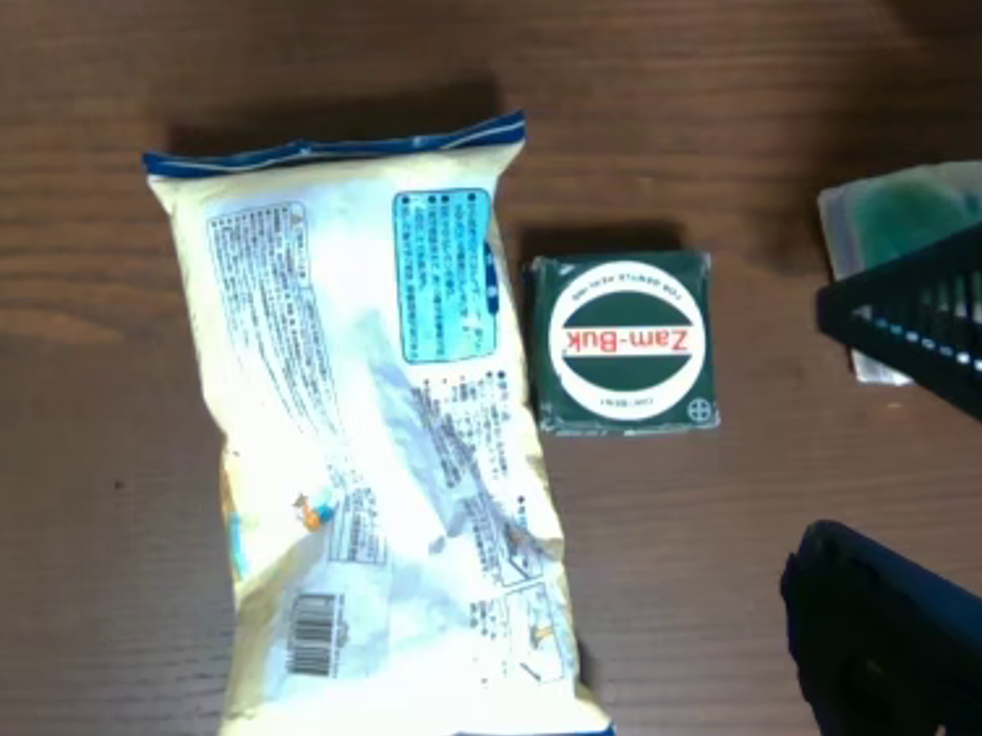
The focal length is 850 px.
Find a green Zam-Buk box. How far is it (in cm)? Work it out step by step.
Position in the image: (622, 335)
Edges: (617, 254), (627, 434)
Apparent size = √((627 − 617)² + (434 − 254)²) = 180 px
Physical size ≈ 6.3 cm
Depth = focal length × physical size ÷ apparent size = 850 × 6.3 ÷ 180 = 29.8 cm
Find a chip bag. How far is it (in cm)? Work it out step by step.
Position in the image: (403, 645)
Edges: (222, 466), (533, 426)
Apparent size = √((533 − 222)² + (466 − 426)²) = 314 px
Physical size ≈ 10.8 cm
Depth = focal length × physical size ÷ apparent size = 850 × 10.8 ÷ 314 = 29.2 cm
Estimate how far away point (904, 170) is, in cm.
30.3
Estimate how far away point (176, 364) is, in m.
0.32
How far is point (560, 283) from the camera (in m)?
0.30
